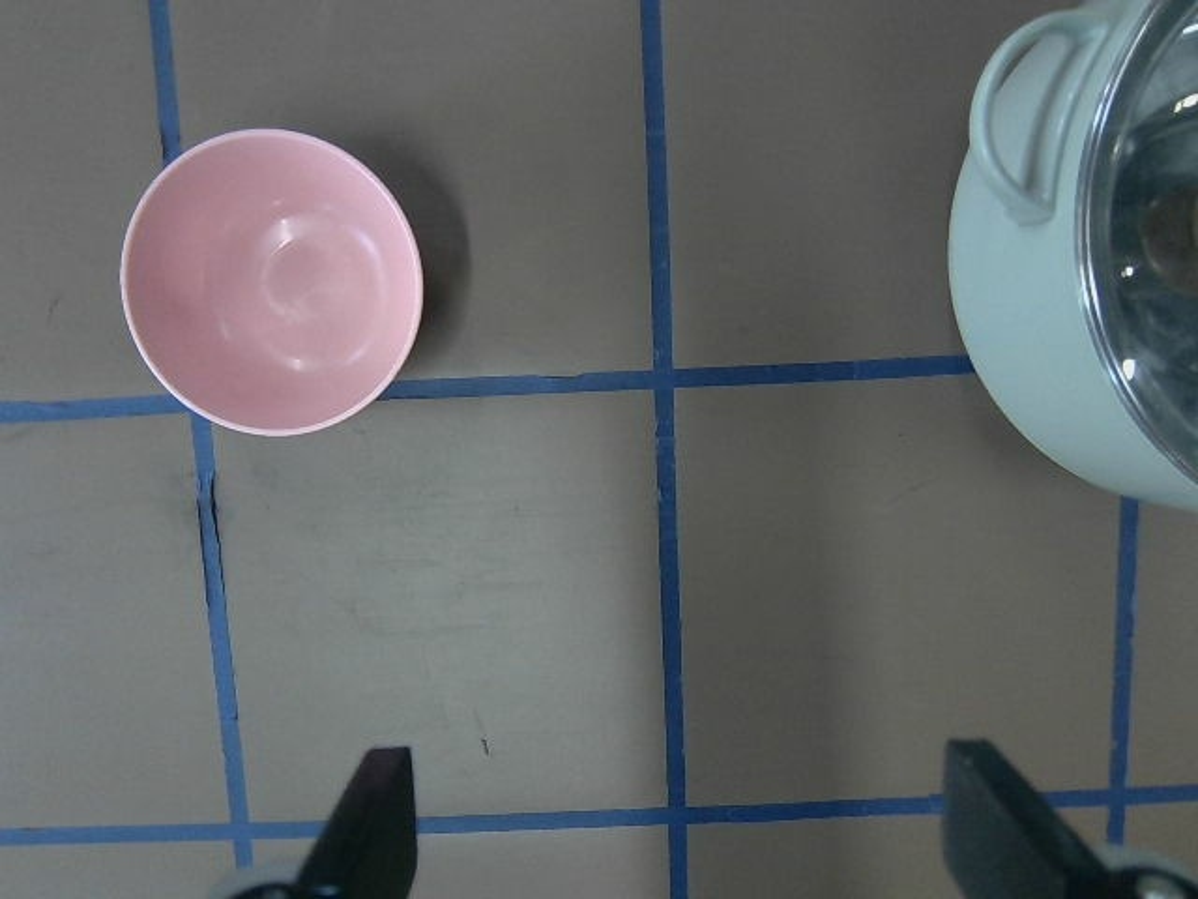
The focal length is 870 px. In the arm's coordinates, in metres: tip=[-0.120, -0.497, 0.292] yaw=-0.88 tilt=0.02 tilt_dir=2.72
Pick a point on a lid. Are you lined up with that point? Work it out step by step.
Lid: at (1137, 210)
Spot straight below the gripper: (637, 498)
Gap right in the picture: about 0.226 m
Gap up in the picture: about 0.136 m
Picture right, in the arm's axes = (cos(yaw), sin(yaw)) = (cos(-0.88), sin(-0.88)) = (0.637, -0.771)
Picture up, in the arm's axes = (-sin(yaw), cos(yaw)) = (0.771, 0.637)
Move = gap right * picture right + gap up * picture up = 0.226 * (0.637, -0.771) + 0.136 * (0.771, 0.637) = (0.249, -0.088) m
Goal = tip + move = (-0.120, -0.497) + (0.249, -0.088) = (0.129, -0.585) m
Length of the move = sqrt(0.249^2 + (-0.088)^2) = 0.264 m
Lined up (within 0.02 m)? 0.264 >= 0.02, so no
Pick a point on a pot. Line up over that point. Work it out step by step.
Pot: at (1075, 205)
Spot straight below the gripper: (637, 498)
Gap right in the picture: about 0.150 m
Gap up in the picture: about 0.125 m
Picture right, in the arm's axes = (cos(yaw), sin(yaw)) = (cos(-0.88), sin(-0.88)) = (0.637, -0.771)
Picture up, in the arm's axes = (-sin(yaw), cos(yaw)) = (0.771, 0.637)
Move = gap right * picture right + gap up * picture up = 0.150 * (0.637, -0.771) + 0.125 * (0.771, 0.637) = (0.192, -0.036) m
Goal = tip + move = (-0.120, -0.497) + (0.192, -0.036) = (0.072, -0.533) m
Length of the move = sqrt(0.192^2 + (-0.036)^2) = 0.195 m
Lined up to begin with (within 0.02 m)? 0.195 >= 0.02, so no
